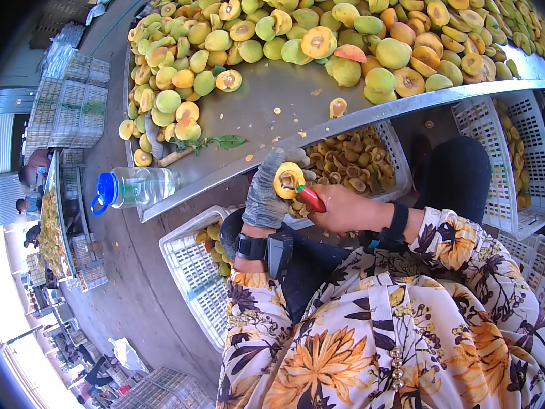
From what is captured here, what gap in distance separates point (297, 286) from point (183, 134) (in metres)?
0.42

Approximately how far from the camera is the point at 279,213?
0.32 metres

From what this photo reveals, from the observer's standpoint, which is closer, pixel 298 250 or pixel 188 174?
pixel 298 250

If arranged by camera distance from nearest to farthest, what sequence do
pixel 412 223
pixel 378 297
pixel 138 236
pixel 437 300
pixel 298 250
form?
pixel 437 300 → pixel 378 297 → pixel 412 223 → pixel 298 250 → pixel 138 236

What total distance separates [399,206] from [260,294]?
245mm

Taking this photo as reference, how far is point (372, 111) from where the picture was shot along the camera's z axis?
0.29 m

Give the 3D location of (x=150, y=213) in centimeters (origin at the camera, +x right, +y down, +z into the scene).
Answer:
(-32.7, 2.0, 49.1)

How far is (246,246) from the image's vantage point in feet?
1.01

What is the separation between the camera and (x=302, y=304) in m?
0.39

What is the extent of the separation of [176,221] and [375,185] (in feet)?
3.25

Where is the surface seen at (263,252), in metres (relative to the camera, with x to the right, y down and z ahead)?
(-0.014, 0.072, 0.309)

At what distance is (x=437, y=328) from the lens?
0.13 meters

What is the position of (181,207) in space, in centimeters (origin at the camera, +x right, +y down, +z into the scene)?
(-47.5, 1.3, 102.4)

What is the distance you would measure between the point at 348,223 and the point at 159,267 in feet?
4.25

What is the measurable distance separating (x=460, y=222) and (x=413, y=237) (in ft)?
0.26

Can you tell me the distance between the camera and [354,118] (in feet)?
1.00

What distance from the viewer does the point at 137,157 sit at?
1.621 ft

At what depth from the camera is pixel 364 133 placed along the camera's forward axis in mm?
537

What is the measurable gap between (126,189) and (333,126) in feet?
1.64

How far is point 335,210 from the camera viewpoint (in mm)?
283

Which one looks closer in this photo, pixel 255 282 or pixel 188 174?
pixel 255 282

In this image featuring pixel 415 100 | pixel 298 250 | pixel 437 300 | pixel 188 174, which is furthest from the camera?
pixel 188 174
